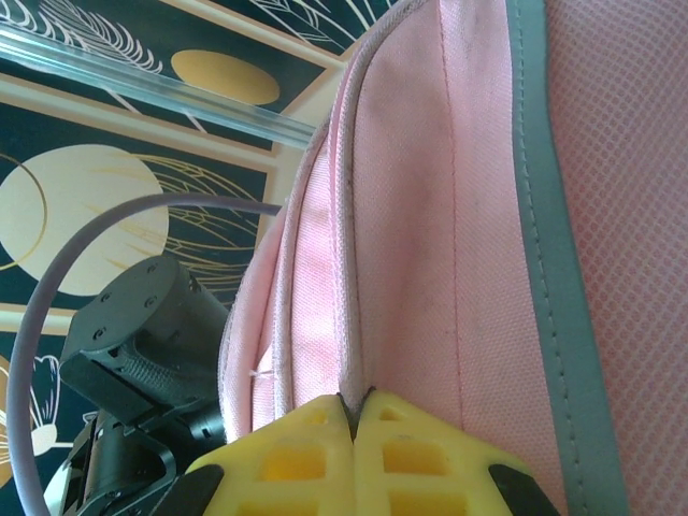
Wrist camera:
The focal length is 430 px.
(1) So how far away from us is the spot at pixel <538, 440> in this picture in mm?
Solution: 89
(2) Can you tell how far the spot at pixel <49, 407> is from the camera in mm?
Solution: 669
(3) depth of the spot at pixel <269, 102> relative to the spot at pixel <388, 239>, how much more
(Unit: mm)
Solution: 649
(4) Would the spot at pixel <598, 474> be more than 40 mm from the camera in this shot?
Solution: yes
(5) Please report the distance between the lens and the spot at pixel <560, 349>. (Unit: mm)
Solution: 91
